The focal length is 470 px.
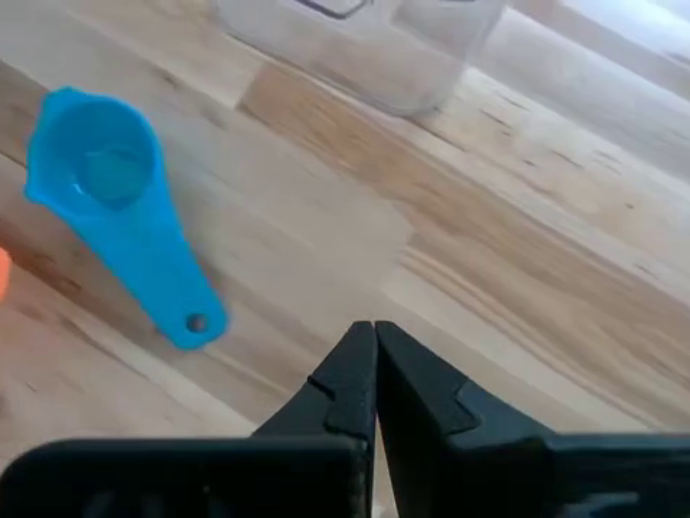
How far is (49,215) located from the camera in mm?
244

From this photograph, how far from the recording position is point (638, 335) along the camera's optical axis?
236 mm

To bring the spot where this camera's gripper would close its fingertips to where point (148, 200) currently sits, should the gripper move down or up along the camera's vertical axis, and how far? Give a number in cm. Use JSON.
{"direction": "up", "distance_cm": 4.6}

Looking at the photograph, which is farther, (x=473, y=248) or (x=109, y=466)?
(x=473, y=248)

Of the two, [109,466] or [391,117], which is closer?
[109,466]

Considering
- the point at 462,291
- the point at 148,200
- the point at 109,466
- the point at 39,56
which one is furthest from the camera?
the point at 39,56

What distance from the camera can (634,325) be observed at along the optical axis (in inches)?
9.32

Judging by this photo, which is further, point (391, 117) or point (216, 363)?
point (391, 117)

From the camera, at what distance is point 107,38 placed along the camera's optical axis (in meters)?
0.26

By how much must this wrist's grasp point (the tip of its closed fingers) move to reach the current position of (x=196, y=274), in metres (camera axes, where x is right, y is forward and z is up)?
(-0.080, 0.114, 0.012)

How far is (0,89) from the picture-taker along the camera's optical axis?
25.7 cm

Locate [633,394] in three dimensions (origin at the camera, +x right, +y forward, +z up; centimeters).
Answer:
(14.2, 23.1, -6.7)

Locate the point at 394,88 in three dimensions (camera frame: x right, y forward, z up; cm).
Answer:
(2.7, 25.8, 9.4)

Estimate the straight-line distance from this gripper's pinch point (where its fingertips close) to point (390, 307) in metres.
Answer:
0.13

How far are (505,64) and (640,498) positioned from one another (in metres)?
0.27

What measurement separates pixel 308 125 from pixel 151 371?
0.499ft

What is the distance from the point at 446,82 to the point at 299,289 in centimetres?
13.9

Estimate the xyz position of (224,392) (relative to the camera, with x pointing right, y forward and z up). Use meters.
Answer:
(-0.060, 0.229, -0.066)

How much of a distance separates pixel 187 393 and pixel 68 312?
76 millimetres

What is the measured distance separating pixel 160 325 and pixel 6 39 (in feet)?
0.64

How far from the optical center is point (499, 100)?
10.13 inches

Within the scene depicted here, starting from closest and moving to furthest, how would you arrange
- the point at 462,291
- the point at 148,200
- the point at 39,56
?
the point at 148,200 < the point at 462,291 < the point at 39,56

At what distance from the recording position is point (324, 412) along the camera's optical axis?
2.50 inches

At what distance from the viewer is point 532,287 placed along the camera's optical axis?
24.0 centimetres

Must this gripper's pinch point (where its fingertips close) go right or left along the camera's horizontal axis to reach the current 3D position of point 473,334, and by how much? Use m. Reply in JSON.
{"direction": "right", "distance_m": 0.057}

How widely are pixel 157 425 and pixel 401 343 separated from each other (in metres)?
0.18

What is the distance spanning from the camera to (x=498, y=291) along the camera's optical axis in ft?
0.79
